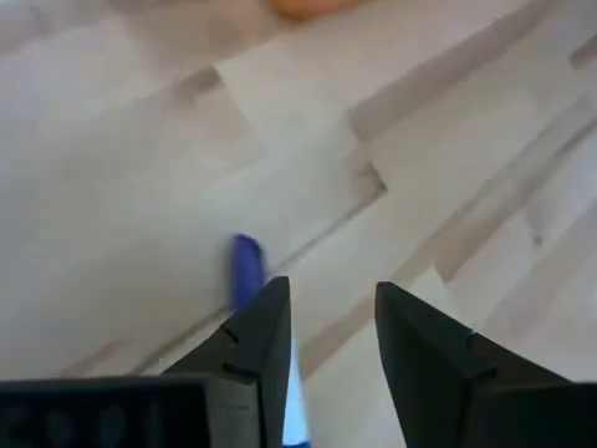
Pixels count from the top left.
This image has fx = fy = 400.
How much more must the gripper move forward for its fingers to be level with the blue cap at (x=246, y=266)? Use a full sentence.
Moving straight along its axis, the tool tip reaches the level of the blue cap at (x=246, y=266) after 1.9 in.
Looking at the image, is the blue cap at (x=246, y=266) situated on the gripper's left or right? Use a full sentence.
To bring the tool in line with the blue cap at (x=246, y=266), nudge it left.
